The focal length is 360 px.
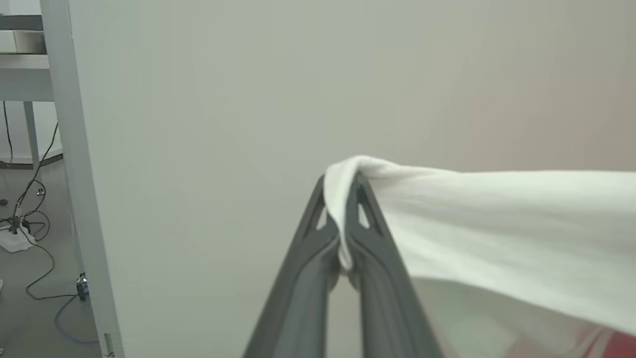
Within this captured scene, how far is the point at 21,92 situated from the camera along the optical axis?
1.367ft

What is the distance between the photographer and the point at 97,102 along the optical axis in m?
0.298

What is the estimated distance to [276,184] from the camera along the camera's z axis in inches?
12.13

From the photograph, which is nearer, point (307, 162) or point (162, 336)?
point (307, 162)

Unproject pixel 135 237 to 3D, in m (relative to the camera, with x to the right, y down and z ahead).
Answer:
(-0.169, 0.054, 0.335)

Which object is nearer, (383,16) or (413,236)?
(413,236)

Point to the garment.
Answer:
(555, 239)

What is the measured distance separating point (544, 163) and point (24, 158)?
7.461 ft

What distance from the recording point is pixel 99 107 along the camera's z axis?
29.9 centimetres

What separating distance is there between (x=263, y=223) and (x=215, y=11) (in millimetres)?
178

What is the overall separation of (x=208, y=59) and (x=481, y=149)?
0.230m

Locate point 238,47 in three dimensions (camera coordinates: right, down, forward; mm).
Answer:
(-62, -103, 276)

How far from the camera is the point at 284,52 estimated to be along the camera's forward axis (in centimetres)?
27.4

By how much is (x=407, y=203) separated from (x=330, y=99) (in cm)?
17.0

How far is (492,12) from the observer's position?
254mm

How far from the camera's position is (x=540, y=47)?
258mm

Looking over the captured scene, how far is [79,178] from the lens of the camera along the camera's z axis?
0.321 m

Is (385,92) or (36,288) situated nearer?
(385,92)
